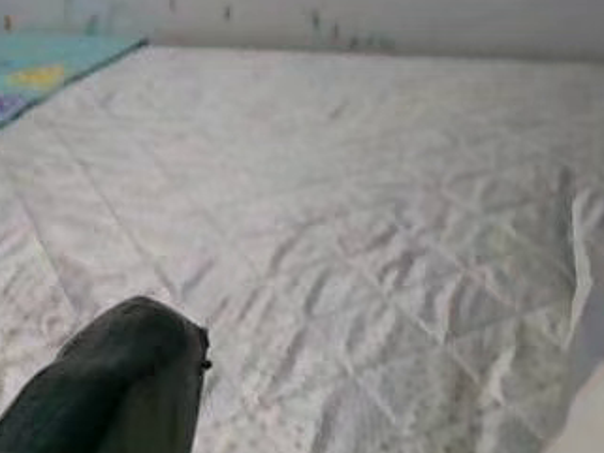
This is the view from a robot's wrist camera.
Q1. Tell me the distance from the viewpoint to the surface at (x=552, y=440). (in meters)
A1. Roughly 0.473 m.

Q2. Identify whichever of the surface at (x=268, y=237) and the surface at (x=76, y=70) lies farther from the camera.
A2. I'd go with the surface at (x=76, y=70).

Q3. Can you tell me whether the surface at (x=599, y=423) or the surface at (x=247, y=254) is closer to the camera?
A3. The surface at (x=599, y=423), I think.

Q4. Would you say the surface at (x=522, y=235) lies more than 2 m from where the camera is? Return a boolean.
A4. false

